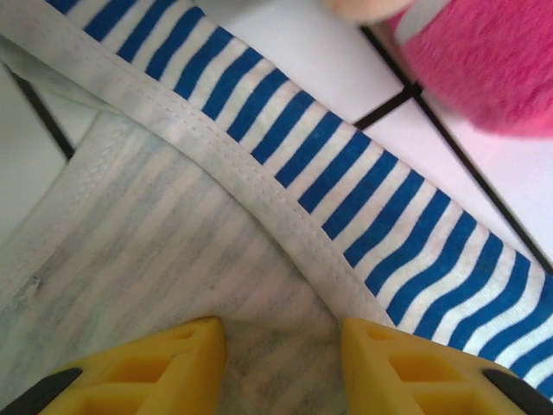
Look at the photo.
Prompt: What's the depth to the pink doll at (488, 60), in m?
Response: around 0.076 m

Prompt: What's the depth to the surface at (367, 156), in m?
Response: around 0.105 m

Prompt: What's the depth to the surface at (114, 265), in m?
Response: around 0.094 m

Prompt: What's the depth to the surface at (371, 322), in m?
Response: around 0.087 m

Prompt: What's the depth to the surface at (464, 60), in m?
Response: around 0.079 m

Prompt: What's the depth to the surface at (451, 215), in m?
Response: around 0.105 m

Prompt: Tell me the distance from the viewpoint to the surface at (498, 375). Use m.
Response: around 0.062 m

